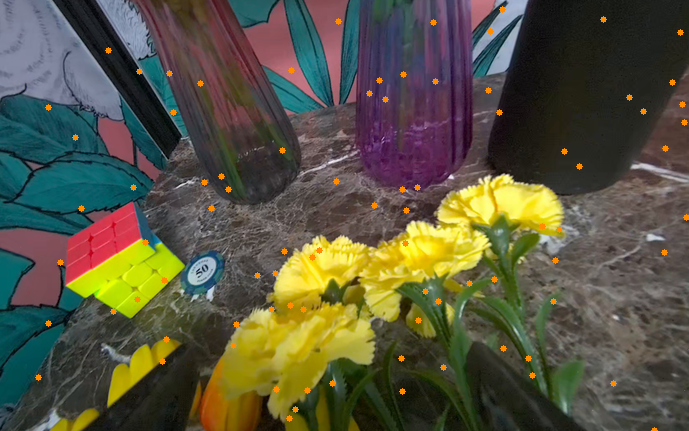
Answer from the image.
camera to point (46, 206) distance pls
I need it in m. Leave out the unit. 0.264
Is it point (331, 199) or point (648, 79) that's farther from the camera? point (331, 199)
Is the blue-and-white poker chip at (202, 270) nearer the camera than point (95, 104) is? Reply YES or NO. YES
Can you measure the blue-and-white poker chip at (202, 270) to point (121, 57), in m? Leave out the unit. 0.313
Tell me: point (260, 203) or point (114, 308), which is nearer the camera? point (114, 308)
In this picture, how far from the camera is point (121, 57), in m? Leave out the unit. 0.340
